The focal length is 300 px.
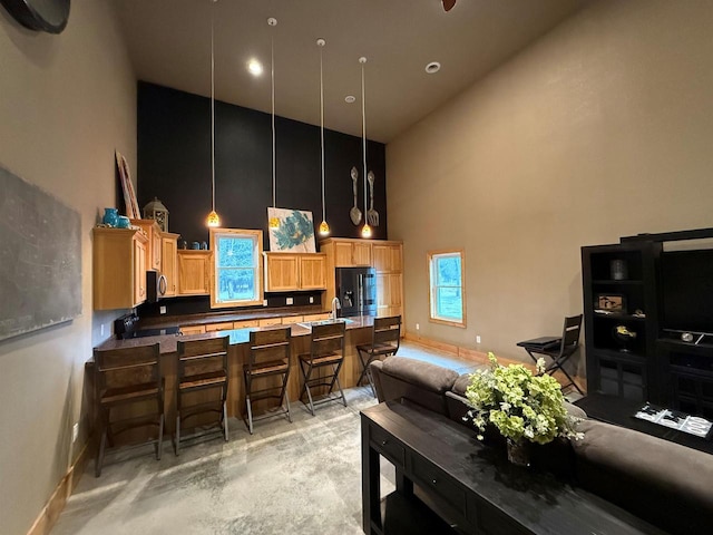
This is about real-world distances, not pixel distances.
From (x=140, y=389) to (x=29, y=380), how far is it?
100cm

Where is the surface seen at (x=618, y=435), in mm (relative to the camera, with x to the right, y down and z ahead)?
(997, 637, 1145)

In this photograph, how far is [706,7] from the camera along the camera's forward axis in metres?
3.05

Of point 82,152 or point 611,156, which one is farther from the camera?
point 611,156

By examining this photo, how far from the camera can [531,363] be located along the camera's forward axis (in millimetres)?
4582

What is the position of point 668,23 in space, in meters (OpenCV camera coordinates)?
(3.43, -2.67, 3.31)

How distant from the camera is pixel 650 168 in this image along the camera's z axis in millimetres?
3461

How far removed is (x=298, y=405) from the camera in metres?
3.62

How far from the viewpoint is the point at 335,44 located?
448 centimetres

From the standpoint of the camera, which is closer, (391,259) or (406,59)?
(406,59)

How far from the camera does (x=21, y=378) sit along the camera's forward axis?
171 centimetres

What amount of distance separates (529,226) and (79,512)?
18.9ft

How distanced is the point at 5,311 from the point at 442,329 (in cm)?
596

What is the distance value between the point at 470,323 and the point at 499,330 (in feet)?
1.95

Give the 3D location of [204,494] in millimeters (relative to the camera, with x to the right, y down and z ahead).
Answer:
(-1116, 1663, 2211)

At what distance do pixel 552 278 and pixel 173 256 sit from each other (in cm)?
588

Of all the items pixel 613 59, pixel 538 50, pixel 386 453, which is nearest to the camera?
pixel 386 453

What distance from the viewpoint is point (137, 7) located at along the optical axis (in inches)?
147

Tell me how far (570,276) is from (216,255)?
19.0 feet

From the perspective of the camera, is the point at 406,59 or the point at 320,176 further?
the point at 320,176

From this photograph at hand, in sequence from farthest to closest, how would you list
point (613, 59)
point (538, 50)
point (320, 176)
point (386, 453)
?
point (320, 176) > point (538, 50) > point (613, 59) > point (386, 453)

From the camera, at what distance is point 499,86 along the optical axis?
505cm

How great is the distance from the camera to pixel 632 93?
142 inches
